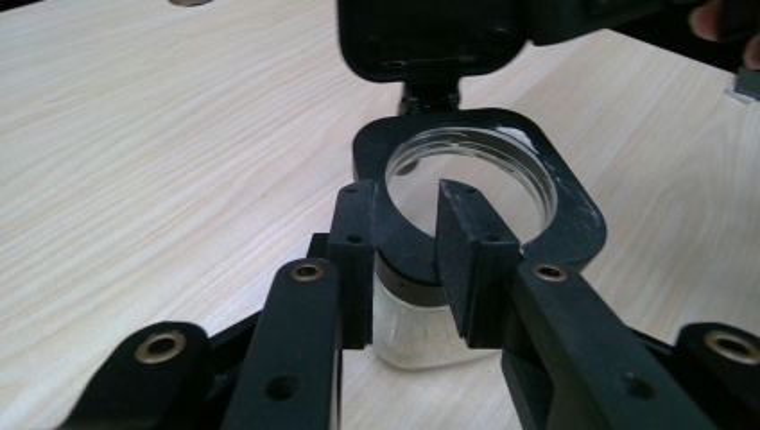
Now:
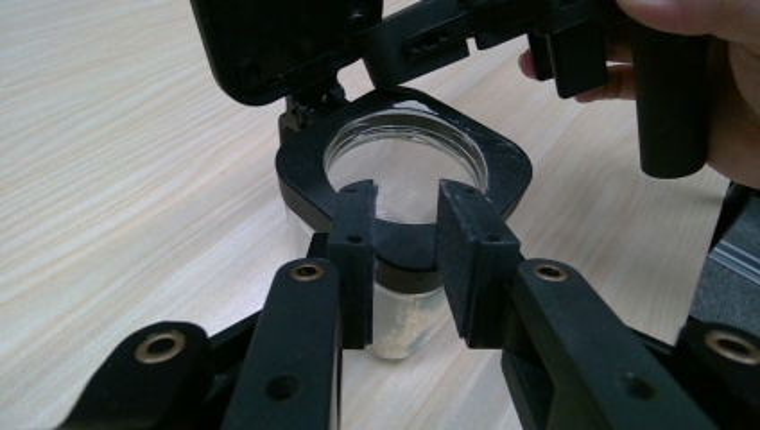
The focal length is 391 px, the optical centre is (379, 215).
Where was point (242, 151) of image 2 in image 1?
[283, 171]
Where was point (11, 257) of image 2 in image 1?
[55, 285]
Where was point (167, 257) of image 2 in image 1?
[210, 288]
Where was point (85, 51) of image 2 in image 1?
[122, 64]
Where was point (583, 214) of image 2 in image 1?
[646, 244]
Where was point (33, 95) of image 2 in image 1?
[73, 111]
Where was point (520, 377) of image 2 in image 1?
on the gripper
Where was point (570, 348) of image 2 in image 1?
on the gripper
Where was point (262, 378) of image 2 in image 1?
on the gripper
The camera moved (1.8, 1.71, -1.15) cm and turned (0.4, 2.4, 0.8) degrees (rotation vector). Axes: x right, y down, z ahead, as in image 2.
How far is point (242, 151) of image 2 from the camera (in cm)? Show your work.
Match in image 1: (283, 171)
Lens distortion: small
Without the rotation = (283, 171) rotated by (-0.4, -2.4, -0.8) degrees = (265, 175)
Shift in y = 175 - 151 = 24 px
Pixels from centre = 175 - 215 = -40 px
Depth = (focal length × move down - pixels from centre × move ahead) / shift = (391 × 1.71 - (-40) × (-1.15)) / 24 = (668.61 - 46) / 24 = 622.61 / 24 = 25.9 cm
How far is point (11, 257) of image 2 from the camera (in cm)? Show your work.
Match in image 1: (55, 285)
Lens distortion: small
Without the rotation = (55, 285) rotated by (-0.4, -2.4, -0.8) degrees = (27, 295)
Shift in y = 295 - 257 = 38 px
Pixels from centre = 295 - 215 = 80 px
Depth = (focal length × move down - pixels from centre × move ahead) / shift = (391 × 1.71 - 80 × (-1.15)) / 38 = (668.61 - (-92)) / 38 = 760.61 / 38 = 20.0 cm
